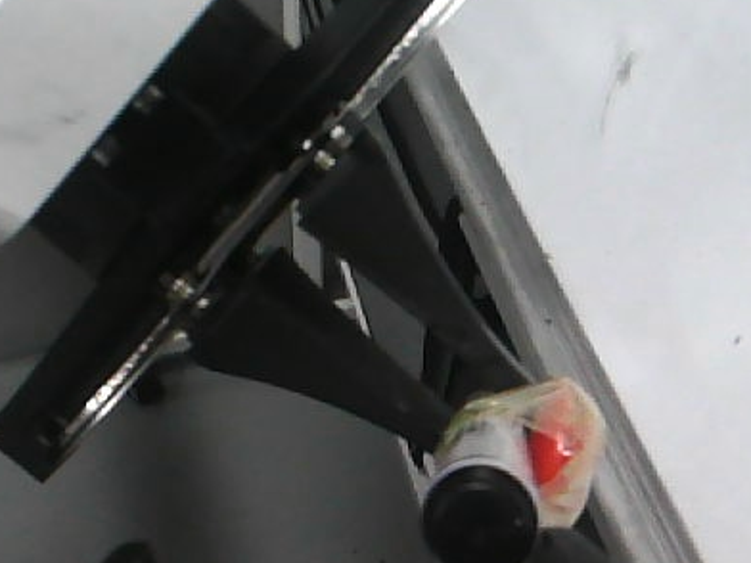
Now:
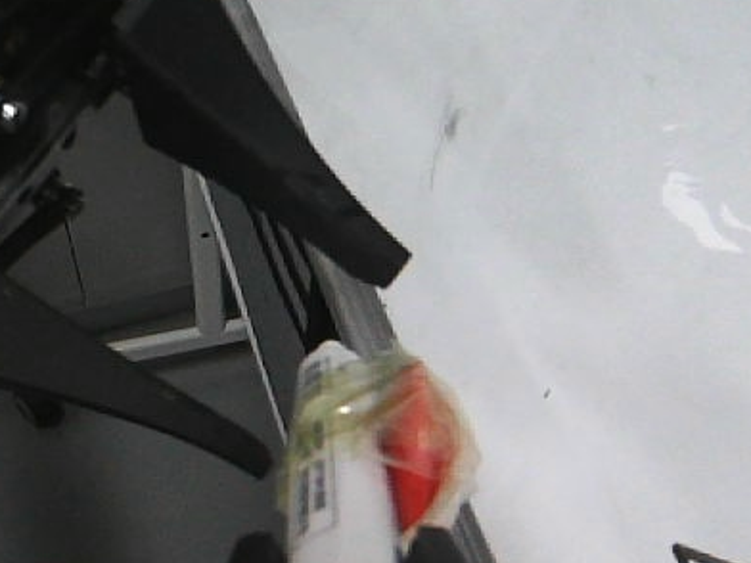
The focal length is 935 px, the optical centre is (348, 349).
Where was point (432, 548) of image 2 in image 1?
on the gripper
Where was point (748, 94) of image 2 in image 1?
out of view
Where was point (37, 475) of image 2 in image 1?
[141, 452]
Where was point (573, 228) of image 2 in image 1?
out of view
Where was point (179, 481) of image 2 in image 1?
[278, 462]
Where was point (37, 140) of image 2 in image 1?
moved
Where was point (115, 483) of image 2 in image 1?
[216, 462]
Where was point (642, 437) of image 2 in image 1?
out of view
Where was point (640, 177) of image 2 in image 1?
out of view
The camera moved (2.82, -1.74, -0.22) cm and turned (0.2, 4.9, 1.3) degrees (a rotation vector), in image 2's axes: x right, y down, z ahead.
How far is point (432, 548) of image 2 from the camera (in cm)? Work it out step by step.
Same point in image 1: it moves with the camera, so can't triangulate
Depth ≈ 10.7 cm
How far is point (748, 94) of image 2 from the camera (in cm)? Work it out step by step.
Same point in image 1: out of view, so can't triangulate
Depth ≈ 26.2 cm
